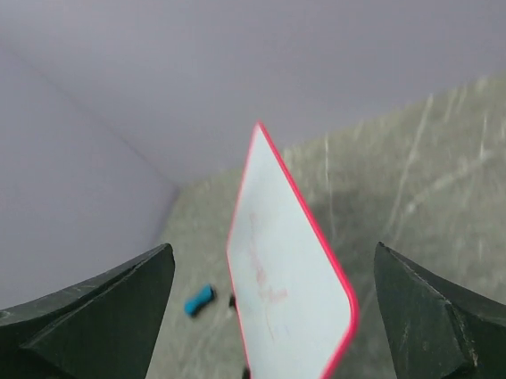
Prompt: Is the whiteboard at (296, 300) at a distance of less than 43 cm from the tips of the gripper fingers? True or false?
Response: true

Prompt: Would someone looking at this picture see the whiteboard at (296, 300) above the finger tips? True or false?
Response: false

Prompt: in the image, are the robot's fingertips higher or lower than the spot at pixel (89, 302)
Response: higher

